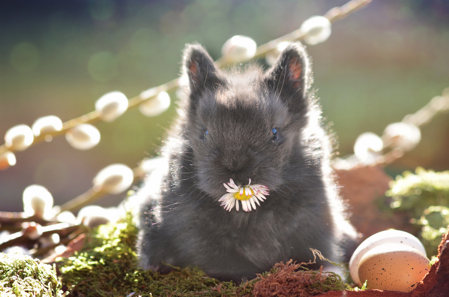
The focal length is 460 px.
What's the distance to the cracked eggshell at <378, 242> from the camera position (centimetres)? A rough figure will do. 23
